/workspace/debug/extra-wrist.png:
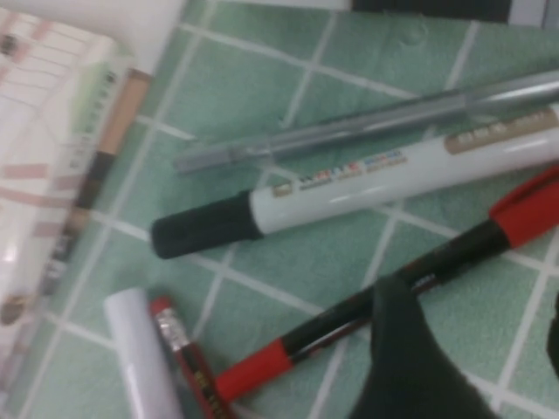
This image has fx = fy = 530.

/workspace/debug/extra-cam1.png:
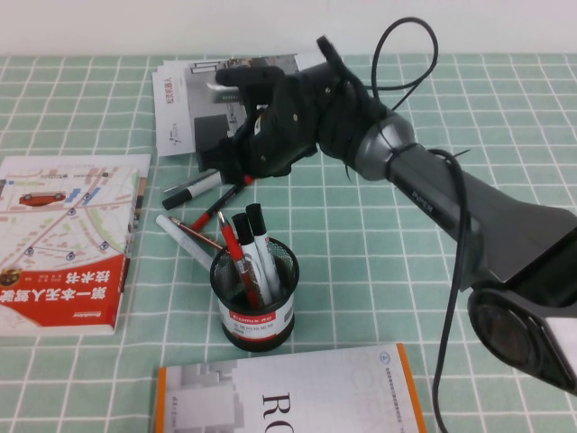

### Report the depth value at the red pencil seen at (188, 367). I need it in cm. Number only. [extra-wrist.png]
17.7

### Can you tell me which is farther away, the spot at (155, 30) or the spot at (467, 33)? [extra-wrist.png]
spot at (155, 30)

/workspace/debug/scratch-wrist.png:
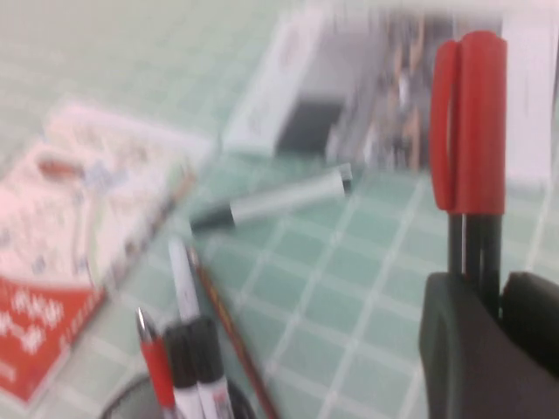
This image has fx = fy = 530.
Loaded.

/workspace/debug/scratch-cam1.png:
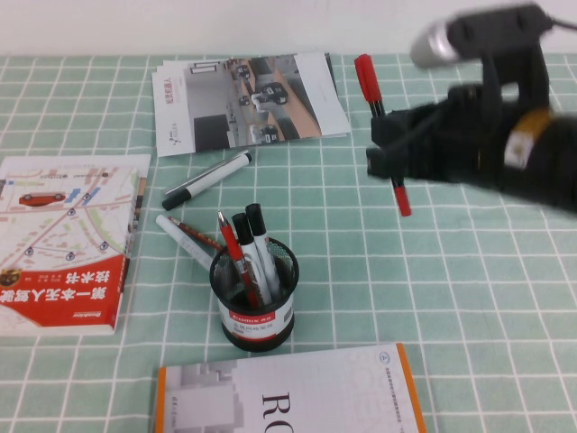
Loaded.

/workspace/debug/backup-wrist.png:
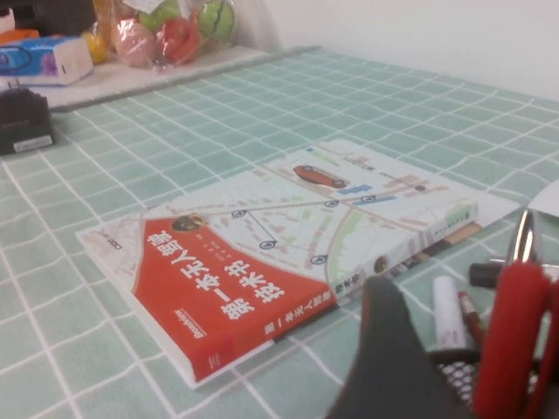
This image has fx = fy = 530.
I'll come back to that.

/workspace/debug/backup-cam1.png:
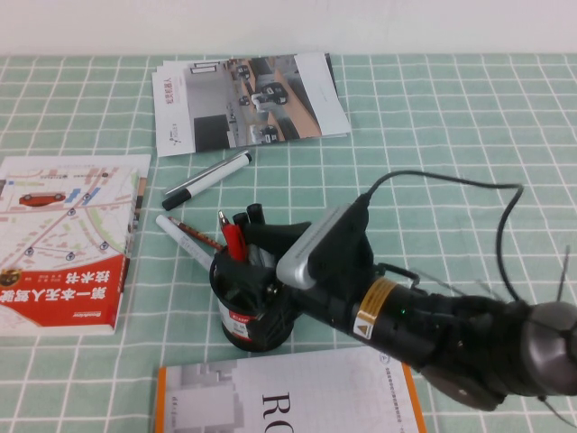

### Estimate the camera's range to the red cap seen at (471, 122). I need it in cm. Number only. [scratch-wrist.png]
11.6

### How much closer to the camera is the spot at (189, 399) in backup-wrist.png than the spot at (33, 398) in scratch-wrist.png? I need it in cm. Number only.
11.5

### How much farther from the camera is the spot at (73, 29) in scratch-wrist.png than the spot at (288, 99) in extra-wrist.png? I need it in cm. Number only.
50.9

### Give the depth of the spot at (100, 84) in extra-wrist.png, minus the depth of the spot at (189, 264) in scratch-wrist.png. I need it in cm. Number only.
-24.1

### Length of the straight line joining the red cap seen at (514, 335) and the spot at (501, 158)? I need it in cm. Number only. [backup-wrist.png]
39.4

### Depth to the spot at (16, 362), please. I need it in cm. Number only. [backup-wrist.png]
31.0

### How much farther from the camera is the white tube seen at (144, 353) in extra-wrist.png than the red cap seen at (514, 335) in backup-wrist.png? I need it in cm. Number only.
3.5

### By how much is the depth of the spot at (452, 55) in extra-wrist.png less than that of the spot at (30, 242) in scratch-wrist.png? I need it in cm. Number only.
29.3

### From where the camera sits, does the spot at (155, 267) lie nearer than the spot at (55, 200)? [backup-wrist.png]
Yes

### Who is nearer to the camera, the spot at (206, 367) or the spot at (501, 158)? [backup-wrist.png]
spot at (206, 367)

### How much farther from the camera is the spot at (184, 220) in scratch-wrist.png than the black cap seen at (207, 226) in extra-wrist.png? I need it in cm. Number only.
30.2

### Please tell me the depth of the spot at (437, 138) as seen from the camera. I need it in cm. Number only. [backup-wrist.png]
55.5

